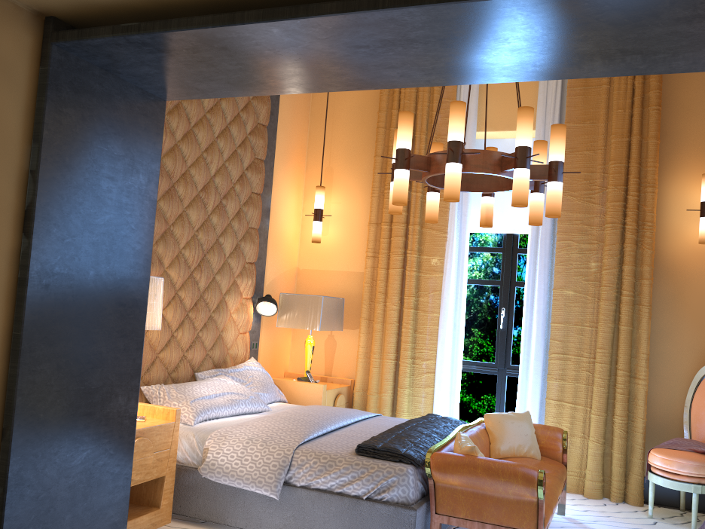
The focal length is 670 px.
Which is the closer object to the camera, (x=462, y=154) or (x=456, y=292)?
(x=462, y=154)

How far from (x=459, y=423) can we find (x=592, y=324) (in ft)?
4.83

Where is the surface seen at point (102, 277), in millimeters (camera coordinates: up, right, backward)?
(-48, -902, -2427)

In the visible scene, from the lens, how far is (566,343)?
539 cm

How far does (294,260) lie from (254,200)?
105cm

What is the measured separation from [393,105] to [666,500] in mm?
4005

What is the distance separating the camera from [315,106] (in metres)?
6.63

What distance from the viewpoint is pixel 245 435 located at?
3.91 meters

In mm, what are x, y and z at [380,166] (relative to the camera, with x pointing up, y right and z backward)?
(890, 259, -6114)

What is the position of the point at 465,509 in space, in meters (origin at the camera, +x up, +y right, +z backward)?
(-1.28, 0.59, -3.45)

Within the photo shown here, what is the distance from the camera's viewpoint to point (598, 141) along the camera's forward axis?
5.44 metres

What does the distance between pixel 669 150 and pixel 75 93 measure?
4.67 m

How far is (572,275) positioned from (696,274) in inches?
36.6

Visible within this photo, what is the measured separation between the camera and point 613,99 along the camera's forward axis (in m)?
5.39

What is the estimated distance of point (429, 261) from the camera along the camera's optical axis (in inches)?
231

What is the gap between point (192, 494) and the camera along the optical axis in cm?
388

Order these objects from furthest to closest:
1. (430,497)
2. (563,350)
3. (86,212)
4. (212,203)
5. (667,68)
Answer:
1. (563,350)
2. (212,203)
3. (430,497)
4. (86,212)
5. (667,68)

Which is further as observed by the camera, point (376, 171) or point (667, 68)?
point (376, 171)

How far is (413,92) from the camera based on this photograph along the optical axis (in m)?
6.04

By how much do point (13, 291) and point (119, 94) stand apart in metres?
0.81

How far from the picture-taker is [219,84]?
2445mm

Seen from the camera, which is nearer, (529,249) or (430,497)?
(430,497)

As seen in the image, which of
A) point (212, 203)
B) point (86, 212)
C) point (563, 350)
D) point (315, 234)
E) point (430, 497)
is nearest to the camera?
point (86, 212)
